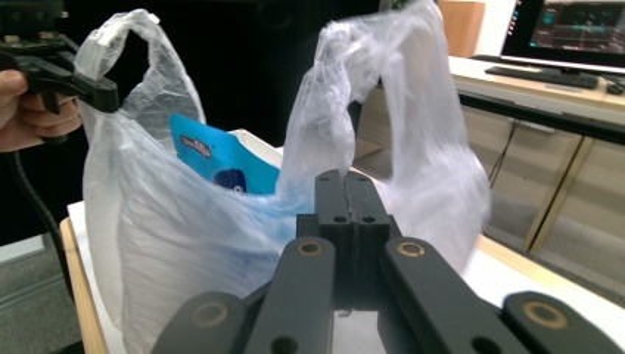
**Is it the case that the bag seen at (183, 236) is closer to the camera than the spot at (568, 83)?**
yes

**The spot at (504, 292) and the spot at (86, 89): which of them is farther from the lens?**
spot at (504, 292)

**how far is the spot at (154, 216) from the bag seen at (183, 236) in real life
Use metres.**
0.021

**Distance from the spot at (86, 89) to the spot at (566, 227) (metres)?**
1.853

